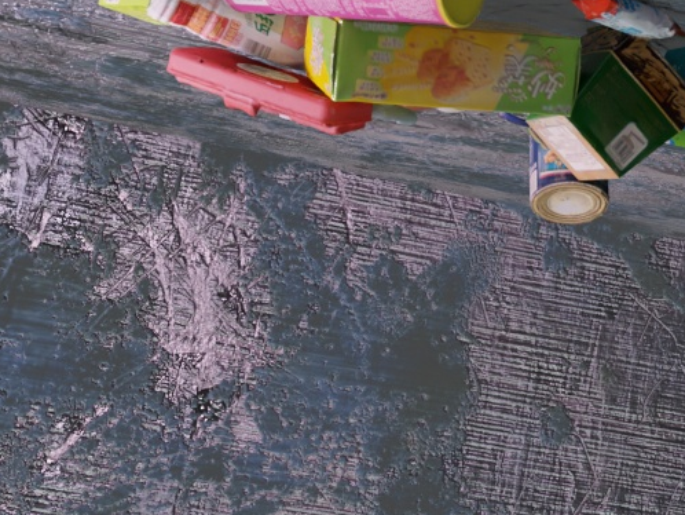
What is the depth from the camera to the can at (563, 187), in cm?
121.8
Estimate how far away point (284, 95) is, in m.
1.164
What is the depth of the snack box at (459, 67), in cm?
109.5
